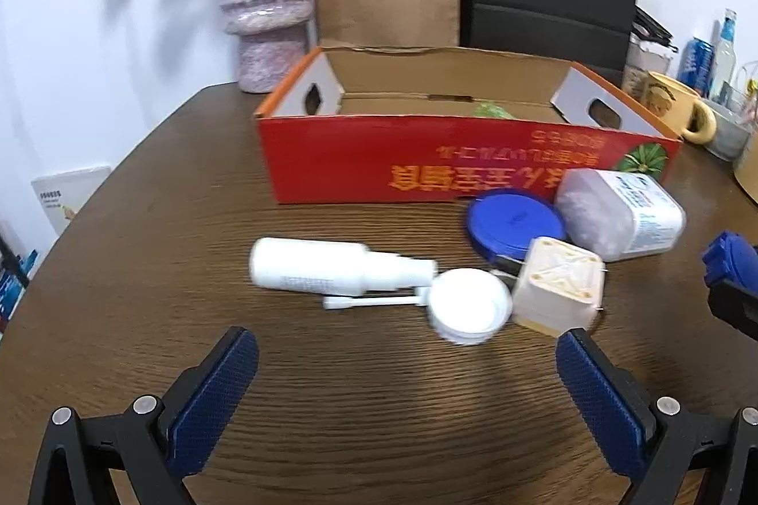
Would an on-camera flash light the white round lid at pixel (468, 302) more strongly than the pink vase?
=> yes
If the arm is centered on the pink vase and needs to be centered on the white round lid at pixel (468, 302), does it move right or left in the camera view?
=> right
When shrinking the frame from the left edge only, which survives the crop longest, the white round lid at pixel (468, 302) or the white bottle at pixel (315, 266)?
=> the white round lid
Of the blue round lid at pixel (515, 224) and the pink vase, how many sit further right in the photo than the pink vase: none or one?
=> one
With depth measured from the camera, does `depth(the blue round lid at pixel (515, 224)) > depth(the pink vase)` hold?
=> no
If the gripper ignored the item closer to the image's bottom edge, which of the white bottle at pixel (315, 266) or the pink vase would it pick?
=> the pink vase
